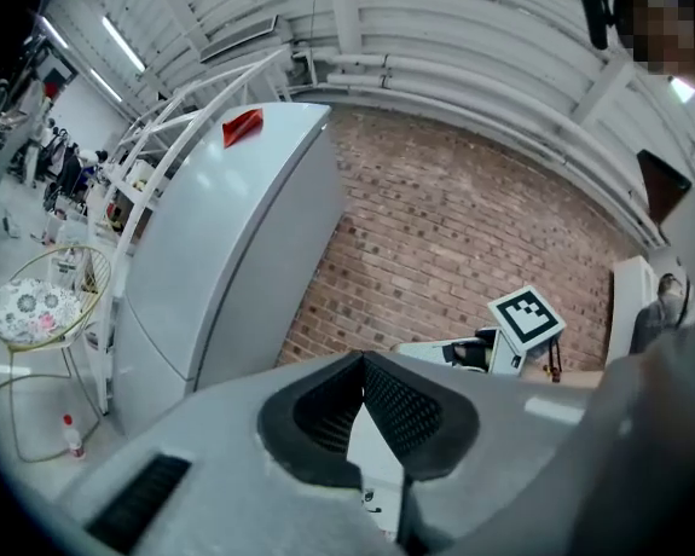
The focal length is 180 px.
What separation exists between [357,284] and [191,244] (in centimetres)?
73.2

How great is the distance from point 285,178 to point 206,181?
0.858 feet

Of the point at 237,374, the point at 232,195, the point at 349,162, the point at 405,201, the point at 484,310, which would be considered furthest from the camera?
the point at 349,162

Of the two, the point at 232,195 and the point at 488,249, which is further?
the point at 488,249

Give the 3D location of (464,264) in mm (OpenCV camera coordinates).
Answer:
(636, -68, 882)

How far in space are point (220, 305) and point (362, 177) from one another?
1054mm

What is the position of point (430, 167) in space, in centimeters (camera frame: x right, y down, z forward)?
(54.4, -72.5, 100.5)

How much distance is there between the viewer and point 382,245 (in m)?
0.972

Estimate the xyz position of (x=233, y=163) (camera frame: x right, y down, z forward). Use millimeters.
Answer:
(-338, -325, 432)

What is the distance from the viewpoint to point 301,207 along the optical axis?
58.2 cm

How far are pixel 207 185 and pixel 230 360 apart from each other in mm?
543

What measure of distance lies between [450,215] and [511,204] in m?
0.489

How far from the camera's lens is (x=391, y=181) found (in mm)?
1030

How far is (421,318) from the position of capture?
0.877 metres

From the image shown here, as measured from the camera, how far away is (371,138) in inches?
44.09

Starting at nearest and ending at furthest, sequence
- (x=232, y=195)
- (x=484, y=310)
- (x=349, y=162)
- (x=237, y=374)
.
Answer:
(x=232, y=195)
(x=237, y=374)
(x=484, y=310)
(x=349, y=162)

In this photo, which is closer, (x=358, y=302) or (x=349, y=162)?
(x=358, y=302)

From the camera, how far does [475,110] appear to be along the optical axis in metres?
0.810

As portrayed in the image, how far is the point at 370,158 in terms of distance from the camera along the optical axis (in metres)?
1.085

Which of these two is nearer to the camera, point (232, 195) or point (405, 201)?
point (232, 195)

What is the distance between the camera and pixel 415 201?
984mm

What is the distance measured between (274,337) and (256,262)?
44.1cm

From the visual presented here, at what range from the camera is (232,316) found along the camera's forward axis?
47.0 centimetres
